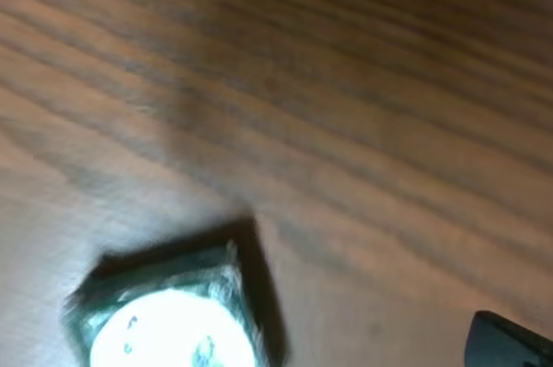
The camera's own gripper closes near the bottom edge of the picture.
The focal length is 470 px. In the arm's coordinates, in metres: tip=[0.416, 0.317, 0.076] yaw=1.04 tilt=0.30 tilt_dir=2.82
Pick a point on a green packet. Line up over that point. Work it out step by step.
Green packet: pixel (158, 318)
Spot straight below the gripper: (226, 276)
Error right in the picture ≈ -0.022 m
Error up in the picture ≈ -0.014 m
Picture right, in the arm's axes = (cos(yaw), sin(yaw)) = (cos(1.04), sin(1.04)) = (0.506, 0.862)
Picture up, in the arm's axes = (-sin(yaw), cos(yaw)) = (-0.862, 0.506)
Move = error right × picture right + error up × picture up = -0.022 × (0.506, 0.862) + (-0.014) × (-0.862, 0.506) = (0.001, -0.026) m
Goal = tip + move = (0.416, 0.317) + (0.001, -0.026) = (0.417, 0.291) m
Distance to move = √(0.001² + (-0.026)²) = 0.026 m
Lined up before the move (within 0.02 m)? 0.026 ≥ 0.02, so no
